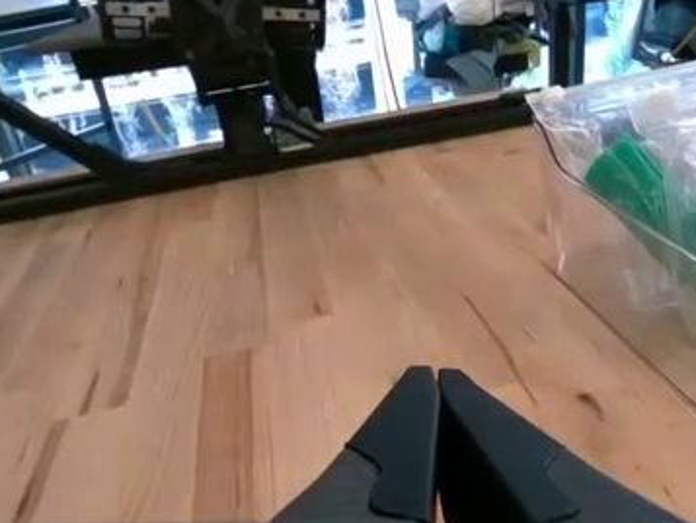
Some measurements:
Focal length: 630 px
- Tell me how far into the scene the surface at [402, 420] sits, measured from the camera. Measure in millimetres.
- ~83 millimetres
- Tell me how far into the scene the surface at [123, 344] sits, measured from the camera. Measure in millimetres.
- ~431 millimetres
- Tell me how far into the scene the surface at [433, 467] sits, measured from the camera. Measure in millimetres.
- ~71 millimetres
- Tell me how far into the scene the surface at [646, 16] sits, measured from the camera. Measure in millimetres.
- ~2917 millimetres
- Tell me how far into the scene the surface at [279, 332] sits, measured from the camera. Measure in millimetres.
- ~416 millimetres
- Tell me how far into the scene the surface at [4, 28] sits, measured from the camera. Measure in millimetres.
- ~2927 millimetres
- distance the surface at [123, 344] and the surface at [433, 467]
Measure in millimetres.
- ~396 millimetres
